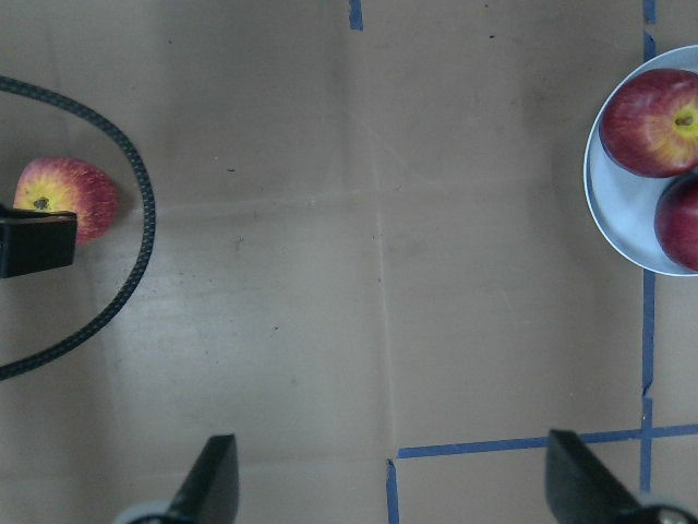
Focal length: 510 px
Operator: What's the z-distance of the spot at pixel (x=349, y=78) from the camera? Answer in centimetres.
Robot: 41.6
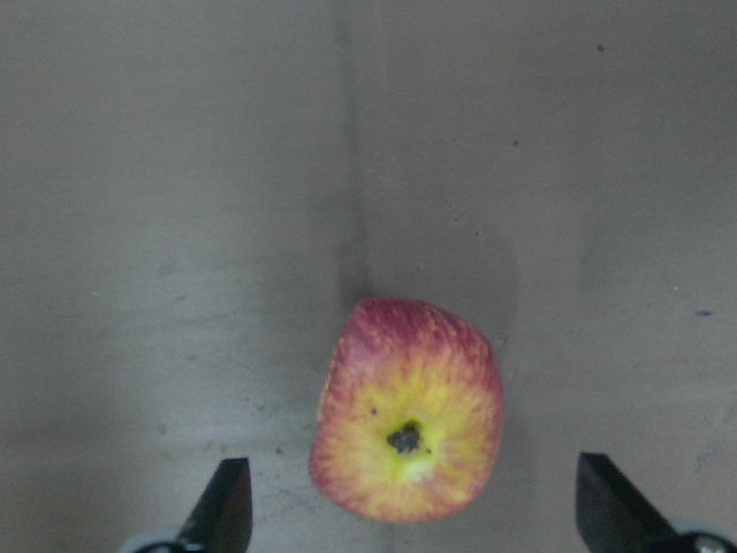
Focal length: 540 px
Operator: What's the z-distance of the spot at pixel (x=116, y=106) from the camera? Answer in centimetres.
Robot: 19.9
